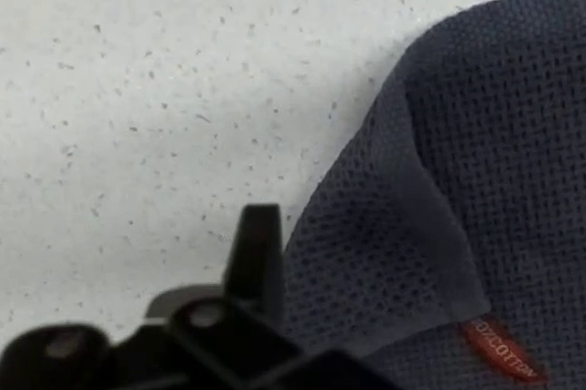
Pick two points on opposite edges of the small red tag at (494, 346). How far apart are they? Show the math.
Actual size ≈ 3.5 cm
Edges: (470, 322), (531, 382)
Size in pixels = √((531 − 470)² + (382 − 322)²) = 86 px
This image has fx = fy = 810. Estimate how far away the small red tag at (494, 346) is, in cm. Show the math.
Depth = focal length × actual size / size in pixels = 810 × 3.5 / 86 = 33.0 cm
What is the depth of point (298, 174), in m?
0.326
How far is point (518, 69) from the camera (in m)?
0.296
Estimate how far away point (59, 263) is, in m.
0.357
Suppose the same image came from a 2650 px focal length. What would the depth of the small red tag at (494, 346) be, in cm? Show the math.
Depth = focal length × actual size / size in pixels = 2650 × 3.5 / 86 = 107.8 cm
